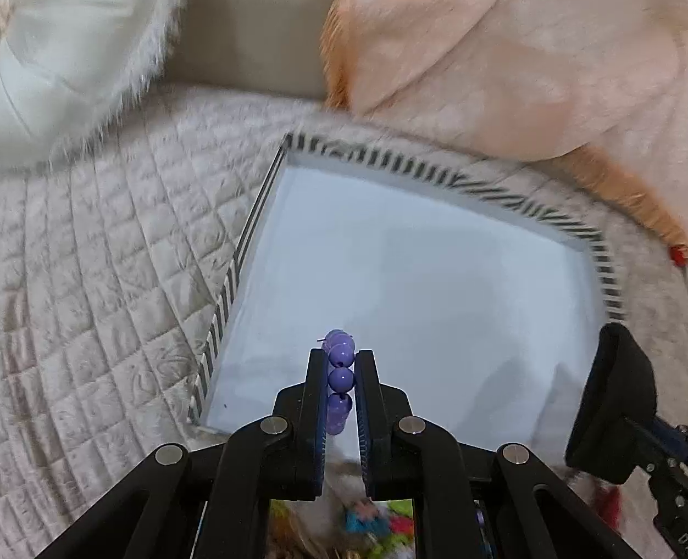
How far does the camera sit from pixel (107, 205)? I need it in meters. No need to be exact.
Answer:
0.24 meters.
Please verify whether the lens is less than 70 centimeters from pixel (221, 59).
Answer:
Yes.
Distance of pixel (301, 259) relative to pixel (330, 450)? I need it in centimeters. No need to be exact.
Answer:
13 centimeters.
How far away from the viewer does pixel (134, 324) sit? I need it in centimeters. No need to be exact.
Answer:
20 centimeters.
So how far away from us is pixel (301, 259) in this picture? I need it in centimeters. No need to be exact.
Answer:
24 centimeters.
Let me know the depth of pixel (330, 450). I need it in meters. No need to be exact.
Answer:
0.19 meters.
